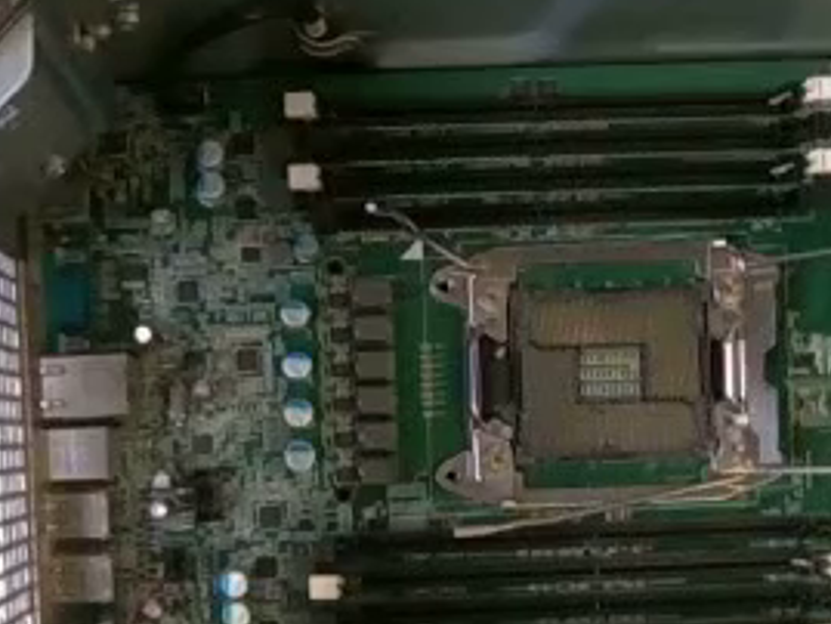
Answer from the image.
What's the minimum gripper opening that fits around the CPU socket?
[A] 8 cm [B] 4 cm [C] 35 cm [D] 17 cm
[A]
